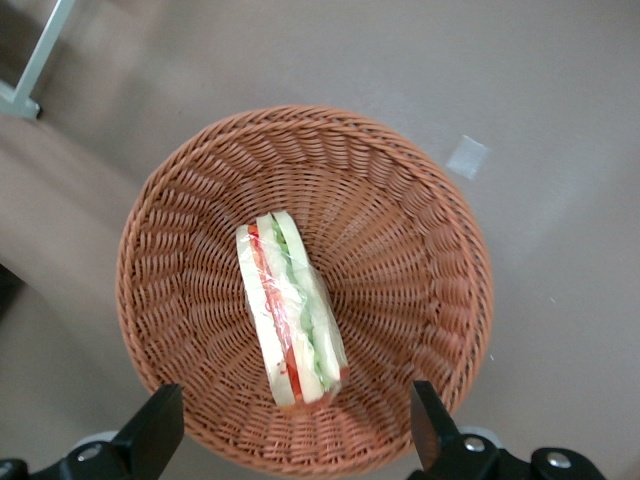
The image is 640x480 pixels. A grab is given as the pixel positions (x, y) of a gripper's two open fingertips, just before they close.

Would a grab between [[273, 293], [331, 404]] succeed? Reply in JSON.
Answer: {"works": false, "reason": "slips"}

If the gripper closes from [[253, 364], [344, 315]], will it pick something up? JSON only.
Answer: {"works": true}

